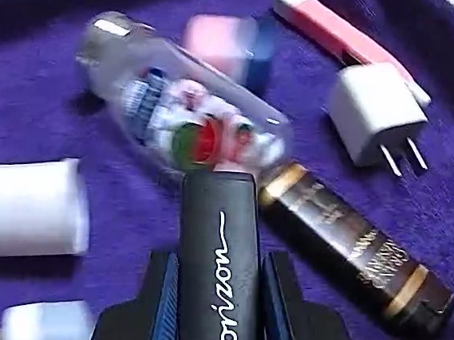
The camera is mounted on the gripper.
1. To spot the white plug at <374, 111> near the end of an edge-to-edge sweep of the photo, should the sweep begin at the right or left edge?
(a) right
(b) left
b
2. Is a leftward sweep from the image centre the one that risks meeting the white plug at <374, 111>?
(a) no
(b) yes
a
